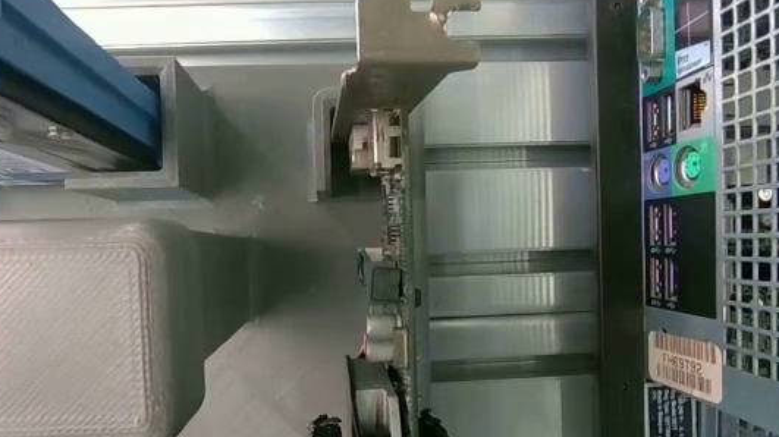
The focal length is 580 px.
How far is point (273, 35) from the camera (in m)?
0.21
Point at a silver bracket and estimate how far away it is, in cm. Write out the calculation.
Position in the image: (407, 54)
Opposite edges: (359, 60), (476, 63)
Size in pixels = √((476 − 359)² + (63 − 60)²) = 117 px
Actual size ≈ 1.8 cm
Depth = focal length × actual size ÷ size in pixels = 580 × 1.8 ÷ 117 = 8.9 cm
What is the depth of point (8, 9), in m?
0.09
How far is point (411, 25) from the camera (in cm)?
8.7
